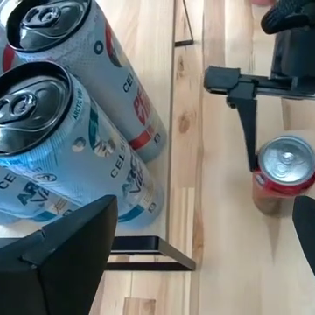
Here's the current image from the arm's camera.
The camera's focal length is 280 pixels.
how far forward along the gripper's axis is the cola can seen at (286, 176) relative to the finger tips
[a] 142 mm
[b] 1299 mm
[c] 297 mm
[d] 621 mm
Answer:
[a]
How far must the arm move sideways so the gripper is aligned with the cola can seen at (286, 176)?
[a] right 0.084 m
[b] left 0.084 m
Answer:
[a]
